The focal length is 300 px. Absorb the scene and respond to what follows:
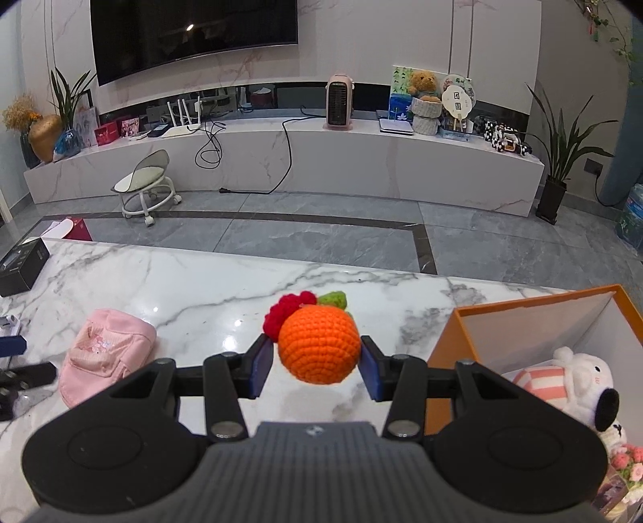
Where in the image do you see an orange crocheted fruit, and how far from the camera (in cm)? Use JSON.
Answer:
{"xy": [317, 348], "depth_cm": 11.8}

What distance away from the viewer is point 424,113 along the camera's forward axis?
112.9cm

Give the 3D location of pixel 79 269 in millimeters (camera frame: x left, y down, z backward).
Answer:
(385, -4, -381)

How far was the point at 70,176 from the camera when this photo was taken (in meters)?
1.441

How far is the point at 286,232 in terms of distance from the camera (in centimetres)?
113.8

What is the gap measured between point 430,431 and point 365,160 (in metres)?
1.199

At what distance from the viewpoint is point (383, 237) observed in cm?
110.5

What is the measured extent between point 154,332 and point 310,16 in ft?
4.737

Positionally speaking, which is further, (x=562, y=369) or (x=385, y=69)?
(x=385, y=69)

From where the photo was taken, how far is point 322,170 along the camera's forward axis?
1284mm

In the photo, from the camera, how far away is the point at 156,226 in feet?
3.981

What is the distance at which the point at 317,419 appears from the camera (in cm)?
23.2

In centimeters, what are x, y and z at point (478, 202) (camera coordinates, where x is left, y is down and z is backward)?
(-76.5, -32.8, -125.7)

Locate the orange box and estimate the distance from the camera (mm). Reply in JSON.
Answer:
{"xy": [534, 302], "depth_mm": 171}

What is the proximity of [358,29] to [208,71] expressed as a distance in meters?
0.778

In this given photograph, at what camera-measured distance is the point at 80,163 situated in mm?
1381

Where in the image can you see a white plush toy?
(579, 386)

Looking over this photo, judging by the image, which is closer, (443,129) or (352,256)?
(352,256)

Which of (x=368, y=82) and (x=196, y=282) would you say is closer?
(x=196, y=282)

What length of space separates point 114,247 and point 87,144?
5.936ft
